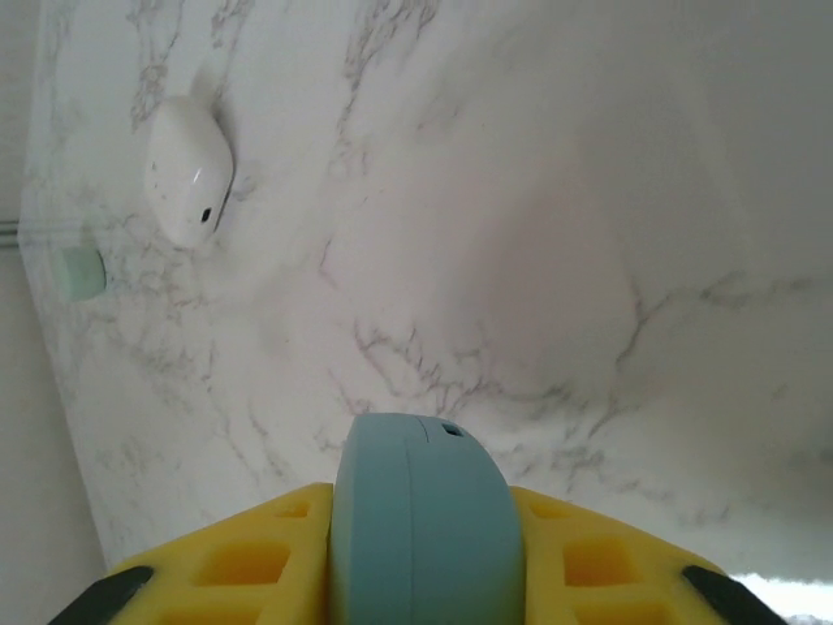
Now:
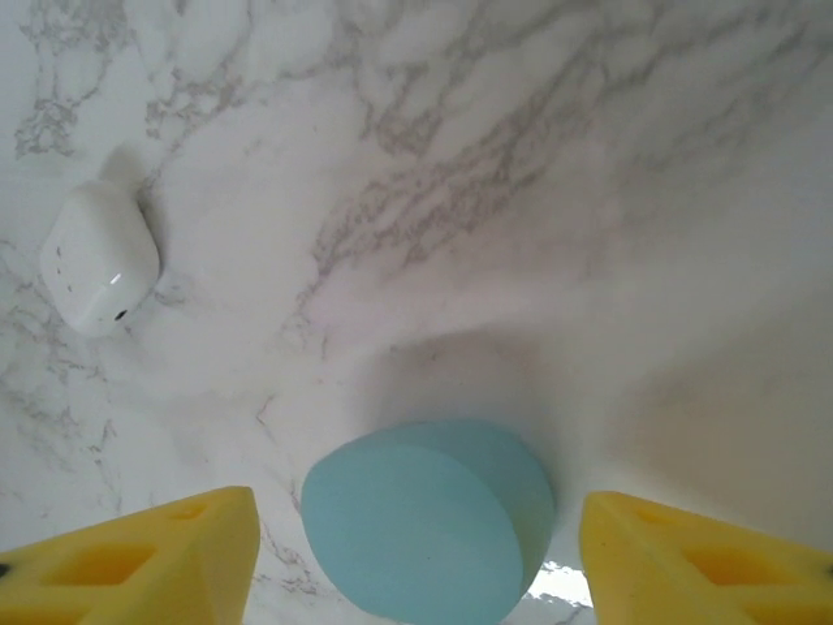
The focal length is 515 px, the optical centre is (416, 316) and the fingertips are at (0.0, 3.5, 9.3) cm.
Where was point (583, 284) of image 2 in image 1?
out of view
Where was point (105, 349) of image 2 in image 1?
[204, 272]
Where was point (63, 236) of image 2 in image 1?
[155, 148]
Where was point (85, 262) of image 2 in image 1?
[173, 165]
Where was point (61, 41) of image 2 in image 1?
[152, 8]
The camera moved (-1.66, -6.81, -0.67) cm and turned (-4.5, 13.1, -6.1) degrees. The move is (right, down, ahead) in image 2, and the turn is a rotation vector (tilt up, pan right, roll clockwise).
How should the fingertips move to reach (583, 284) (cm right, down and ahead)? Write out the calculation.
Match in image 1: out of view, so can't triangulate
Depth by eye ~ 10.0 cm
Right of the camera = (x - centre x) * depth / focal length = (583 - 416) * 10.0 / 515 = 3.2 cm
Down from the camera = (y - centre y) * depth / focal length = (284 - 316) * 10.0 / 515 = -0.6 cm
Offset = (right, down, depth) - fingertips = (3.2, -0.6, 10.0) - (0.0, 3.5, 9.3) = (3.2, -4.1, 0.7) cm
Between the fingers? no
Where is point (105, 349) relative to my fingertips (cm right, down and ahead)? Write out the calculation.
Match in image 1: (204, 272)
Lens distortion: small
With the camera's turn undone = (204, 272) rotated by (4.5, -13.1, 6.1) degrees = (55, 189)
Disparity in y = 189 - 349 = -160 px
Pixels from centre = 189 - 316 = -127 px
Depth = (focal length * move down - pixels from centre * move ahead) / disparity = (515 * (-6.81) - (-127) * (-0.67)) / (-160) = (-3507.15 - 85.09) / (-160) = -3592.24 / (-160) = 22.5 cm
Right of the camera = (x - centre x) * depth / focal length = (105 - 416) * 22.5 / 515 = -13.6 cm
Down from the camera = (y - centre y) * depth / focal length = (349 - 316) * 22.5 / 515 = 1.4 cm
Offset = (right, down, depth) - fingertips = (-13.6, 1.4, 22.5) - (0.0, 3.5, 9.3) = (-13.6, -2.1, 13.2) cm
Between the fingers? no
